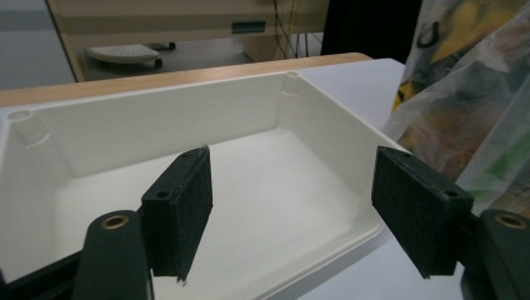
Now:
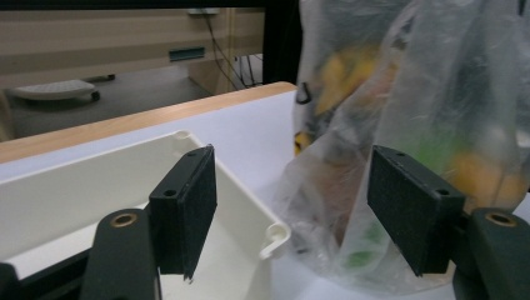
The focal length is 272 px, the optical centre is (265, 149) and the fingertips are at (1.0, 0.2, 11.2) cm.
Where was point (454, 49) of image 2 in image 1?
out of view
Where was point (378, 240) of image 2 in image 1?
[501, 176]
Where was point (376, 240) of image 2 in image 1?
[500, 176]
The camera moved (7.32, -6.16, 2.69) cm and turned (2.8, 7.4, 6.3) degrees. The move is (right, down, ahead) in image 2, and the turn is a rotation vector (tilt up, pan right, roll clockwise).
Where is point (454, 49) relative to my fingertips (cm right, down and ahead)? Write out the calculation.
In image 1: out of view, so can't triangulate
Depth ~ 16.3 cm
Right of the camera = (x - centre x) * depth / focal length = (454 - 265) * 16.3 / 272 = 11.3 cm
Down from the camera = (y - centre y) * depth / focal length = (49 - 149) * 16.3 / 272 = -6.0 cm
From the fingertips = (right, down, depth) - fingertips = (11.3, -6.0, 16.3) - (1.0, 0.2, 11.2) = (10.3, -6.2, 5.1) cm
Between the fingers? no
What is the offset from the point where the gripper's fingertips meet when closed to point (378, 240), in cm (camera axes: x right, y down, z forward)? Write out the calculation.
In image 1: (501, 176)
Lens distortion: small
Without the rotation = (501, 176) rotated by (-2.8, -7.4, -6.3) degrees = (448, 164)
Parallax in y = 164 - 240 = -76 px
Pixels from centre = 164 - 149 = 15 px
Depth = (focal length * move down - pixels from centre * move ahead) / parallax = (272 * (-6.16) - 15 * 2.69) / (-76) = (-1675.52 - 40.35) / (-76) = -1715.87 / (-76) = 22.6 cm
Right of the camera = (x - centre x) * depth / focal length = (378 - 265) * 22.6 / 272 = 9.4 cm
Down from the camera = (y - centre y) * depth / focal length = (240 - 149) * 22.6 / 272 = 7.6 cm
From the fingertips = (right, down, depth) - fingertips = (9.4, 7.6, 22.6) - (1.0, 0.2, 11.2) = (8.4, 7.4, 11.4) cm
Between the fingers? no
